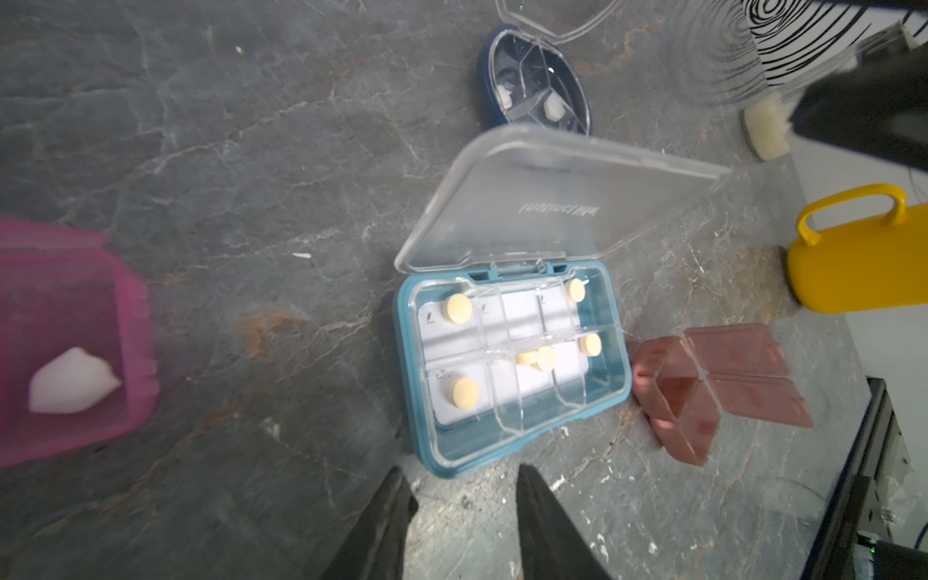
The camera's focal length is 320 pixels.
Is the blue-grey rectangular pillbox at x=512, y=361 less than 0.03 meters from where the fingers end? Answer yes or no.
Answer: no
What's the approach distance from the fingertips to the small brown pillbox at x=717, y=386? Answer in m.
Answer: The small brown pillbox at x=717, y=386 is 0.079 meters ahead.
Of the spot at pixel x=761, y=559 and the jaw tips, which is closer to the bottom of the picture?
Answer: The spot at pixel x=761, y=559 is closer to the bottom edge than the jaw tips.
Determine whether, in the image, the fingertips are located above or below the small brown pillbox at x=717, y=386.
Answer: The fingertips appear below the small brown pillbox at x=717, y=386 in the image.
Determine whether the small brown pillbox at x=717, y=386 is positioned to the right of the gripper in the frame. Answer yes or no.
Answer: yes
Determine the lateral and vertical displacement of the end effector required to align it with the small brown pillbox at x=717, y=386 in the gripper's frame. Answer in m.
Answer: The gripper should go 0.146 meters right and 0.039 meters down.
